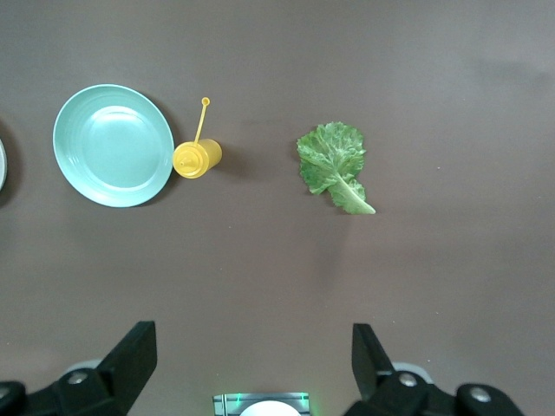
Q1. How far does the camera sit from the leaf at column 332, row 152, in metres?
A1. 0.559 metres

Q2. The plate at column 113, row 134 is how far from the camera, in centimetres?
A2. 56.1 centimetres

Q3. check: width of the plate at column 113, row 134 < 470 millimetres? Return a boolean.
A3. true

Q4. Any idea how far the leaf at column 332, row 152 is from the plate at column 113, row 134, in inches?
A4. 14.5 inches

